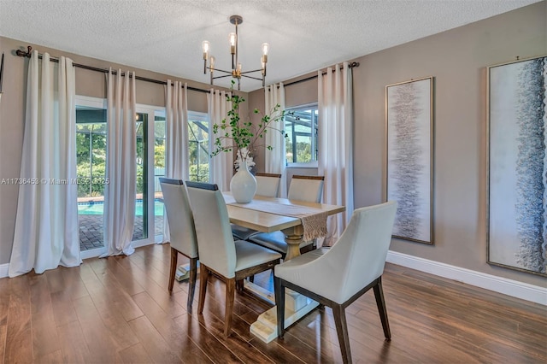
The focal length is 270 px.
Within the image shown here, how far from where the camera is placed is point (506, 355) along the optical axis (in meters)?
1.64

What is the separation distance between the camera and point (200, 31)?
2.68m

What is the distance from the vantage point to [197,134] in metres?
4.39

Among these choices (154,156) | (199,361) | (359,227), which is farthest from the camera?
(154,156)

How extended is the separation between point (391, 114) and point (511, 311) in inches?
84.6

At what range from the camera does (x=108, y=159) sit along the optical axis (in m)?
3.43

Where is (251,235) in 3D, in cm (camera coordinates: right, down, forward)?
(-21, 52, 260)

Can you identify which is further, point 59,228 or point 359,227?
point 59,228

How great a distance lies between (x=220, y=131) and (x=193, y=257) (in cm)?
266

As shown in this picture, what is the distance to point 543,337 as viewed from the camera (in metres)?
1.80

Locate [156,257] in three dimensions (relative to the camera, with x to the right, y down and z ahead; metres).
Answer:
(-1.49, 0.97, 3.40)

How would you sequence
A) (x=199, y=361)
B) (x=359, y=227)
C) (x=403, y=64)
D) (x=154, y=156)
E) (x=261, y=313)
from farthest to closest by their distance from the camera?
(x=154, y=156) → (x=403, y=64) → (x=261, y=313) → (x=199, y=361) → (x=359, y=227)

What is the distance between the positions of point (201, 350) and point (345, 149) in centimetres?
275

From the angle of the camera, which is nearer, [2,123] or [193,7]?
[193,7]

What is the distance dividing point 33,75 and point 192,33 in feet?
5.92

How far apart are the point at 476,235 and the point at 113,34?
4.17m

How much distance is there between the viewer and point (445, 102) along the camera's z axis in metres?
2.75

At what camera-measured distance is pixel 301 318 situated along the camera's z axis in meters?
2.03

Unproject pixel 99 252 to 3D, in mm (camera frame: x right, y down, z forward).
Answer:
(-2269, 920, 3469)

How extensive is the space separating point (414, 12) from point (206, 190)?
7.88ft

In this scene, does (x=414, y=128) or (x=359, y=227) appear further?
(x=414, y=128)

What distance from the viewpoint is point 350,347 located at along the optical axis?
5.65 ft

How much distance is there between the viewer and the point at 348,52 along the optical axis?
3.26 metres
